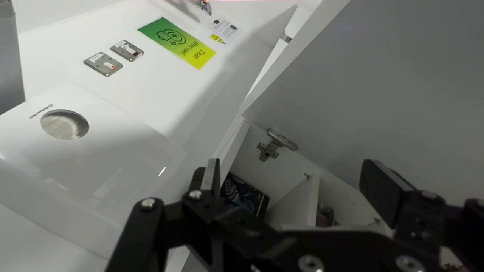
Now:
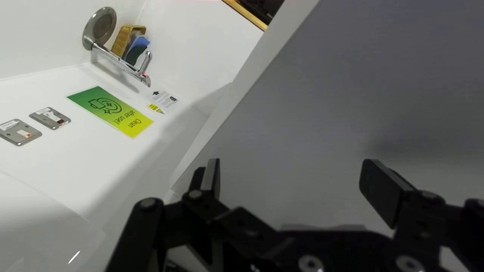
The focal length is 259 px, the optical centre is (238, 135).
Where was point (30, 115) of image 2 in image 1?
[111, 48]
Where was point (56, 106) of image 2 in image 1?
[130, 39]
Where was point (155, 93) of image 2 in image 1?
[216, 21]
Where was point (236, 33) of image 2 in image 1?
out of view
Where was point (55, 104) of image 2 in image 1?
[128, 37]
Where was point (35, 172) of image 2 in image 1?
[123, 99]
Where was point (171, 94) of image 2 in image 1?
[231, 22]
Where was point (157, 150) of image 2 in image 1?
[221, 80]
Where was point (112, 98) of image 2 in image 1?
[177, 29]
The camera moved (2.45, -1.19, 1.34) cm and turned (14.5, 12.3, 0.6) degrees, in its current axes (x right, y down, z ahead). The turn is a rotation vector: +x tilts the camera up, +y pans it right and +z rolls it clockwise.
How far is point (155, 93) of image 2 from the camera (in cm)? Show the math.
Match in image 1: (216, 21)
Lens distortion: small
Corrected for the turn = (216, 21) rotated by (-14.5, -12.3, -0.6) degrees = (161, 91)
Parallax in x = 161 - 155 = 6 px, too small to triangulate
Estimated depth ~ 144.9 cm
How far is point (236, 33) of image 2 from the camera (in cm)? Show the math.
Match in image 1: out of view, so can't triangulate
Estimated depth ~ 141.6 cm
